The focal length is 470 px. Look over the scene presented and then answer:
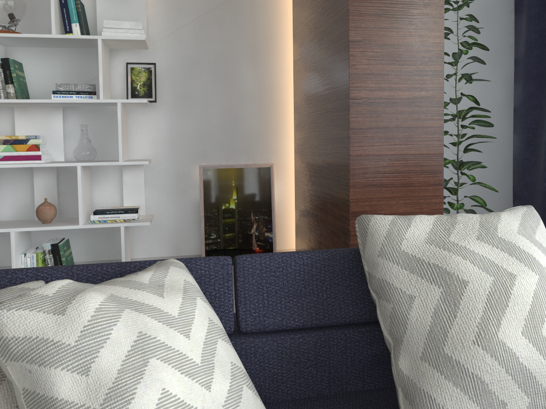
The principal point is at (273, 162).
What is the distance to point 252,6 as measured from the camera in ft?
10.2

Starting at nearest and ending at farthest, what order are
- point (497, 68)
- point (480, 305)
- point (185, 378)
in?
point (185, 378), point (480, 305), point (497, 68)

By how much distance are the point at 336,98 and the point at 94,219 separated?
5.16 ft

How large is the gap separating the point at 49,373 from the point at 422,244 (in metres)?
0.71

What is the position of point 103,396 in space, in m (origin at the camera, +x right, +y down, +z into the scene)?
(-0.23, 0.33, 0.65)

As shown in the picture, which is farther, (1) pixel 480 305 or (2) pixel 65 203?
(2) pixel 65 203

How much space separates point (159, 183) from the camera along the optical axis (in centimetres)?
306

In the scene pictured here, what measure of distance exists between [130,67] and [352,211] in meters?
1.75

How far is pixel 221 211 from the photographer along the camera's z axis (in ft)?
10.2

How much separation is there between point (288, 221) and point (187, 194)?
71 cm

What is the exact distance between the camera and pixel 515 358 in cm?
84

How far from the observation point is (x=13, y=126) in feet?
9.45

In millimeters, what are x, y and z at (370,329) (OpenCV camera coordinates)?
(219, 375, 1056)

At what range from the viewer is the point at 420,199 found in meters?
2.15

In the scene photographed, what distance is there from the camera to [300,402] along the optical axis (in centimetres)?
101

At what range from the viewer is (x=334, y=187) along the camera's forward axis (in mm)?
2291

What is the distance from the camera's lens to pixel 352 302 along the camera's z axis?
1.07 m

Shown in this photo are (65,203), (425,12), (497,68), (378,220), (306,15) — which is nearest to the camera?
(378,220)

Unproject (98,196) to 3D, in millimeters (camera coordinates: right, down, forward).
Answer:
(-1107, 215, 2996)

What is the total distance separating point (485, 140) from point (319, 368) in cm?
279

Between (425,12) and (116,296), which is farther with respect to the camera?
(425,12)

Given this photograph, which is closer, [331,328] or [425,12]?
[331,328]

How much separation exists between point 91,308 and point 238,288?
14.9 inches
